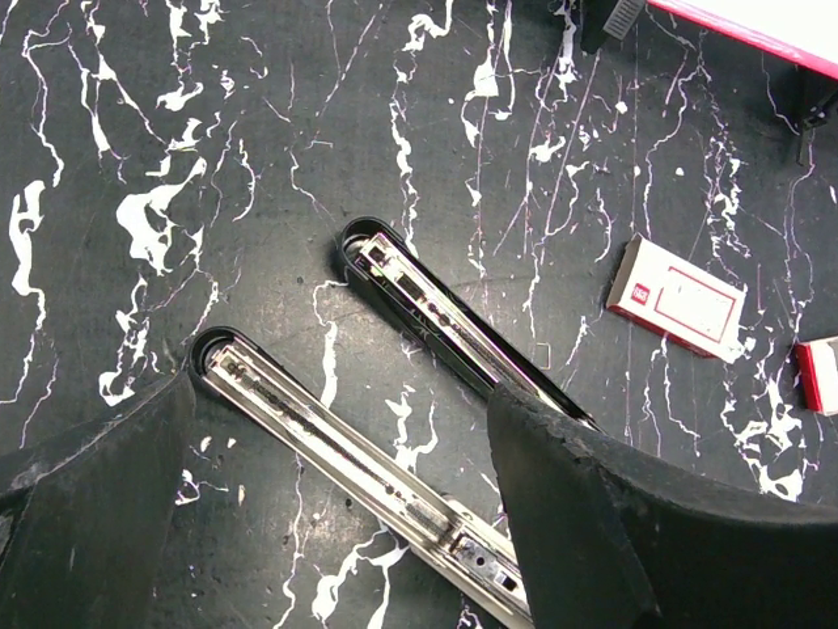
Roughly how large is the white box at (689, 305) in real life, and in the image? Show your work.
Actual size: about 7.3 cm
Edge pixels: (619, 269), (737, 329)
Size in the image = sqrt((737 - 619)^2 + (329 - 269)^2) = 132 px
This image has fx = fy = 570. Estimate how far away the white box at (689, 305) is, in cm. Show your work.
Depth = focal length * actual size / size in the image = 570 * 7.3 / 132 = 31.5 cm
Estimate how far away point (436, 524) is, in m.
0.25
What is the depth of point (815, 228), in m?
0.33
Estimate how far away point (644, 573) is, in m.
0.07
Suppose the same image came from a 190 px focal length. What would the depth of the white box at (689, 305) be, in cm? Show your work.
Depth = focal length * actual size / size in the image = 190 * 7.3 / 132 = 10.5 cm
